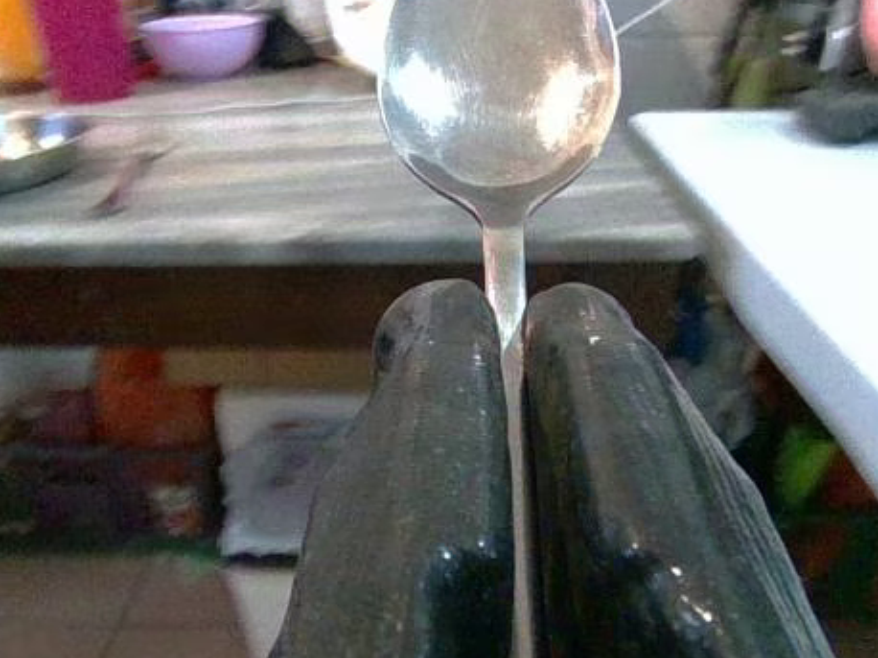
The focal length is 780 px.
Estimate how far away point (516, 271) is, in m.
0.118
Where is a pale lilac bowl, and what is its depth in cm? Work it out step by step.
Position in the image: (196, 43)
Edge pixels: (146, 46), (259, 46)
Size in the image = 259 − 146 = 113 px
True size ≈ 12.4 cm
Distance from the camera = focal length × true size ÷ size in the image = 780 × 12.4 ÷ 113 = 85.6 cm
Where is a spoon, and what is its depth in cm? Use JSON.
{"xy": [499, 81], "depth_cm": 12.1}
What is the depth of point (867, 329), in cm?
32.8
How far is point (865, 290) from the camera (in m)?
0.363
